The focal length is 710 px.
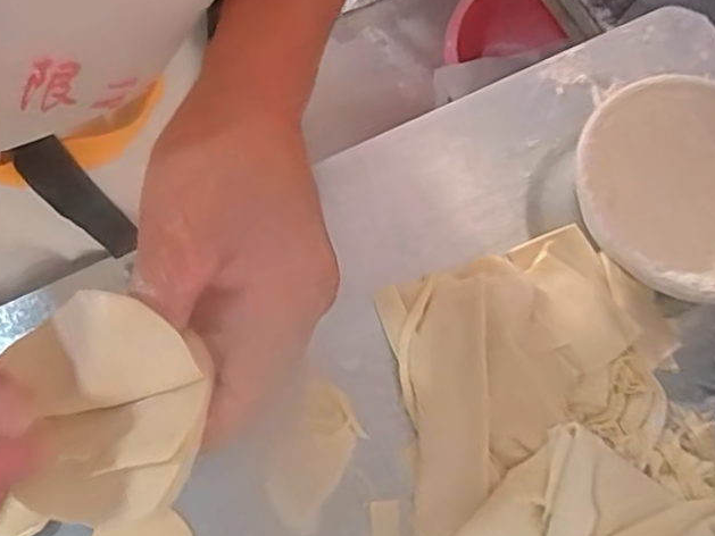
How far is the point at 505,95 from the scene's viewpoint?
0.69m

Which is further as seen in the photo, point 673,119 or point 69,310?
point 673,119

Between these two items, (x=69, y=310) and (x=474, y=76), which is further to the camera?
(x=474, y=76)

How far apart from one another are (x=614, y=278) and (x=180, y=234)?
1.617 feet

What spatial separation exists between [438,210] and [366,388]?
0.18 metres

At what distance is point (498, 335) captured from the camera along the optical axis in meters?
0.58

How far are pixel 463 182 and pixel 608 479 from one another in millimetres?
270

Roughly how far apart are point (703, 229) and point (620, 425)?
0.609ft

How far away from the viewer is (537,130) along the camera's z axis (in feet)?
2.23

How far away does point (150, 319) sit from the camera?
9.27 inches

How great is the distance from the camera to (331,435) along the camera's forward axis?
0.59 meters

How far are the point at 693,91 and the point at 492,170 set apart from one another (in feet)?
0.60

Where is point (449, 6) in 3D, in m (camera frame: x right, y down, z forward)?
(0.202, -0.600, 1.609)

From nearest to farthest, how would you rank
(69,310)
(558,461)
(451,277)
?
1. (69,310)
2. (558,461)
3. (451,277)

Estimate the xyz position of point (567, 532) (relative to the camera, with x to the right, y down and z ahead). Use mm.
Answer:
(147, 188, 559)

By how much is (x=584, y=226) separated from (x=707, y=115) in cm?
14.3

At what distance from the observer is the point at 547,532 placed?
56.4 cm

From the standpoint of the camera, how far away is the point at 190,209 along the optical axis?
0.24 meters

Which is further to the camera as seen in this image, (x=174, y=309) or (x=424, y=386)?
(x=424, y=386)

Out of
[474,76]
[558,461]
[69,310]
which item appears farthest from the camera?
[474,76]

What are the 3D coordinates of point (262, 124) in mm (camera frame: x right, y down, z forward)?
(-37, -54, 258)

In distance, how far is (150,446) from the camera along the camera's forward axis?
0.22 meters

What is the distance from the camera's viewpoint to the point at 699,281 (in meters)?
0.62
